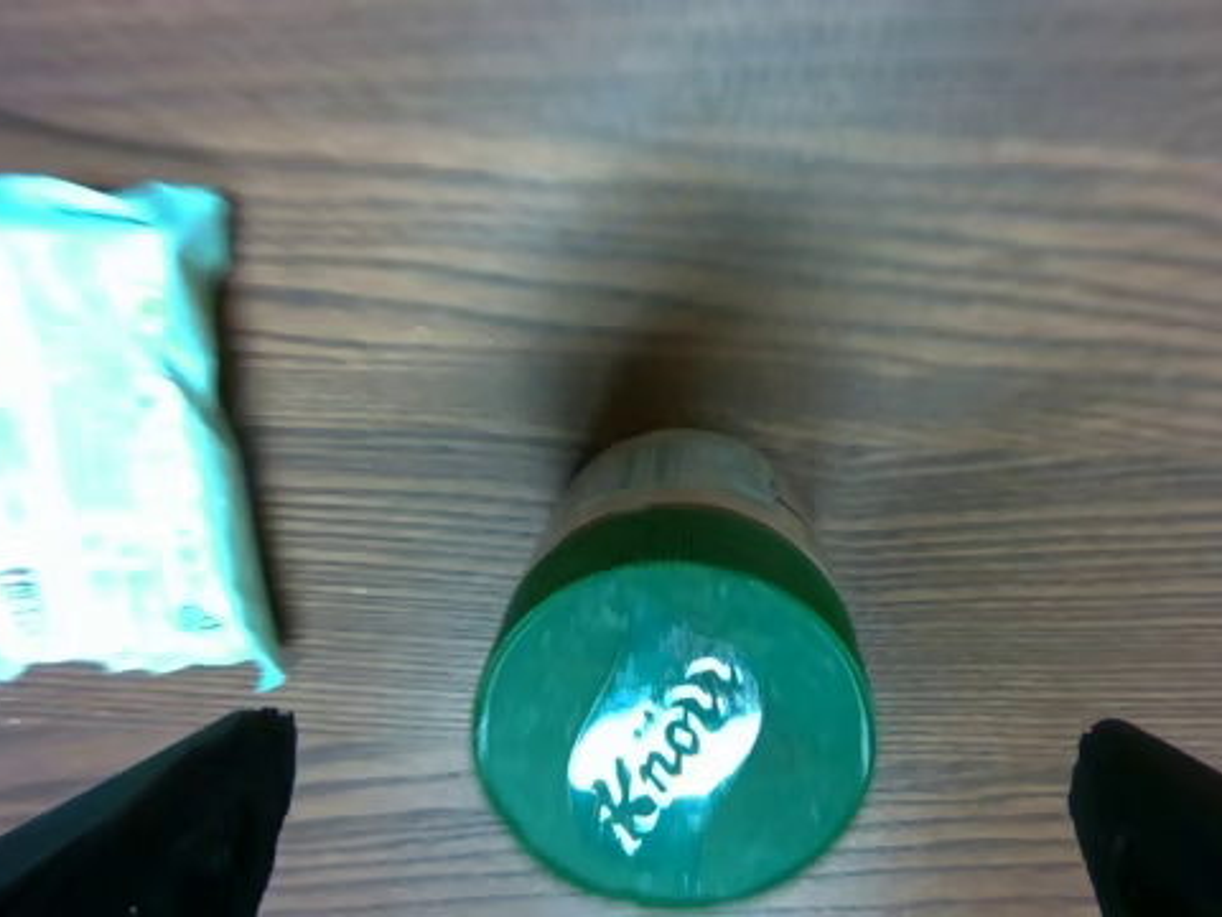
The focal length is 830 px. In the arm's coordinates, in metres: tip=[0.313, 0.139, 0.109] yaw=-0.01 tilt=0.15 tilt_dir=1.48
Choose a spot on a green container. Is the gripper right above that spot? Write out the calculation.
Green container: at (678, 701)
Where the gripper would land: (683, 640)
Offset right in the image: about -0.001 m
Offset up in the image: about -0.009 m
Image right, in the arm's axes = (cos(yaw), sin(yaw)) = (cos(-0.01), sin(-0.01)) = (1.000, -0.010)
Image up, in the arm's axes = (-sin(yaw), cos(yaw)) = (0.010, 1.000)
Move = offset right * image right + offset up * image up = -0.001 * (1.000, -0.010) + (-0.009) * (0.010, 1.000) = (-0.001, -0.009) m
Target = tip + move = (0.313, 0.139) + (-0.001, -0.009) = (0.312, 0.130) m
Length of the move = sqrt((-0.001)^2 + (-0.009)^2) = 0.009 m
Lined up (within 0.02 m)? 0.009 < 0.02, so yes
